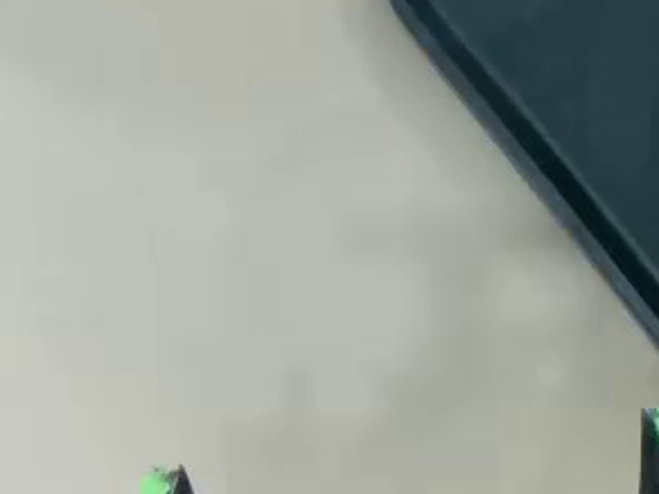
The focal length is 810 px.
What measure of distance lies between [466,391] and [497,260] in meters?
0.05

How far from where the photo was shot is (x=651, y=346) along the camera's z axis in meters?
0.27

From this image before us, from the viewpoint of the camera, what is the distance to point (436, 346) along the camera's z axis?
284 mm

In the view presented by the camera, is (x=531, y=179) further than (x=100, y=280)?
No

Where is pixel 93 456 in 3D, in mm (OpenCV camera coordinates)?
(-95, 83, 307)

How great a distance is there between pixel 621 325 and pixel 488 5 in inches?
4.95

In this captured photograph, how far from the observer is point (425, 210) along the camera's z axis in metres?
0.29

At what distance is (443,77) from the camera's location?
0.29 m

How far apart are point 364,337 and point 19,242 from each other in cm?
14.8

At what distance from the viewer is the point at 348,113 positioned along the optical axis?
0.972ft

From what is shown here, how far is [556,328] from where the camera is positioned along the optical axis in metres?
0.28

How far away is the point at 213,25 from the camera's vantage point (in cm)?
30.9

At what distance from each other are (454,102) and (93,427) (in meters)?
0.19

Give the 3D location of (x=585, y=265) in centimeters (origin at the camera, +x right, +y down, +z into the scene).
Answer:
(9.0, 0.7, 27.5)

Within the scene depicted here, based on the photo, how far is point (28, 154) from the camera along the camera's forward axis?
0.32 meters

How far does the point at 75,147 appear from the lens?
31.7 centimetres

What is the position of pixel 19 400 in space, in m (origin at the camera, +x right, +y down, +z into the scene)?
(-0.128, 0.063, 0.315)

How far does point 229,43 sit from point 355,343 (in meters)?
0.12
